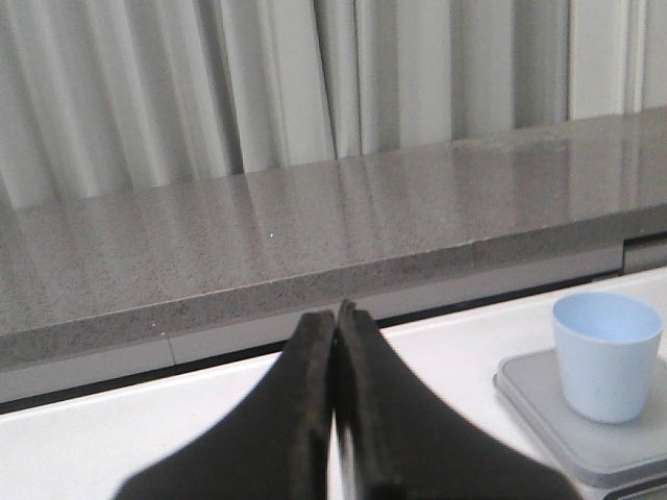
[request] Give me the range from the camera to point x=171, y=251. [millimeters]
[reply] 718 mm
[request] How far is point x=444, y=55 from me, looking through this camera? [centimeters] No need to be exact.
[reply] 116 cm
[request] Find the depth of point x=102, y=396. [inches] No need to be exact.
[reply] 23 in
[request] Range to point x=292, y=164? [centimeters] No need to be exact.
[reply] 117 cm
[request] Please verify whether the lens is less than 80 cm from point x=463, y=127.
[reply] no
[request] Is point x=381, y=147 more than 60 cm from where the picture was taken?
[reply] yes
